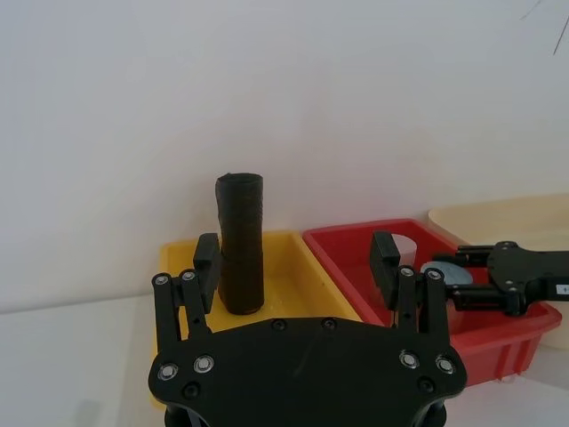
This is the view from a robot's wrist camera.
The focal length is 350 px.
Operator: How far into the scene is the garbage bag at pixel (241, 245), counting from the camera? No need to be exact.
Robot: Approximately 0.40 m.
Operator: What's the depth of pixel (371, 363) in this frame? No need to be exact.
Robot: Roughly 0.11 m.
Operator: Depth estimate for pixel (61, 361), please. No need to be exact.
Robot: It's 0.38 m away.
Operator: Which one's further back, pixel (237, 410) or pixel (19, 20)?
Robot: Pixel (19, 20), I'd say.
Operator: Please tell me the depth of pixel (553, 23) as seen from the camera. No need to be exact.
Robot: 0.48 m, roughly.
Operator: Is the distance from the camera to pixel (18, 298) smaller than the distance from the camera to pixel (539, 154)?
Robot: yes
